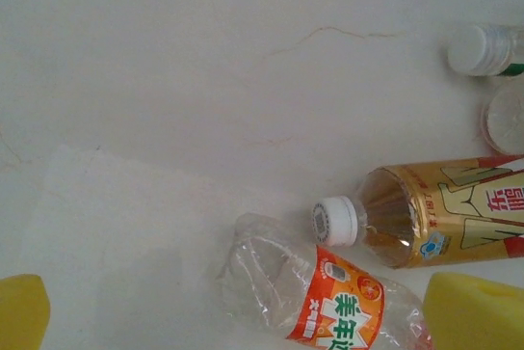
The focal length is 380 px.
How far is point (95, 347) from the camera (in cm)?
21.7
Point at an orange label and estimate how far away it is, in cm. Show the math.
Location: (339, 321)
Opposite edges: (307, 294), (381, 318)
Span in pixels = sqrt((381 - 307)**2 + (318 - 294)**2) = 78 px
Physical span ~ 4.1 cm
Depth = focal length * physical span / span in pixels = 380 * 4.1 / 78 = 20.0 cm
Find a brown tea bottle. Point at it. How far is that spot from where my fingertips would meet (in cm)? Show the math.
Where the fingertips would meet: pixel (236, 292), depth ~ 9.4 cm
Brown tea bottle: pixel (457, 210), depth ~ 21.4 cm
Forward = object depth - fingertip depth = 21.4 - 9.4 = 12.0 cm
Right of the fingertips ~ 12.8 cm
Down from the fingertips ~ -0.1 cm
Total distance = sqrt(forward**2 + right**2 + down**2) = sqrt(12.0**2 + 12.8**2 + (-0.1)**2) = 17.5 cm
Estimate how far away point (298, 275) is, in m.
0.198
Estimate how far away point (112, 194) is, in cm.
24.5
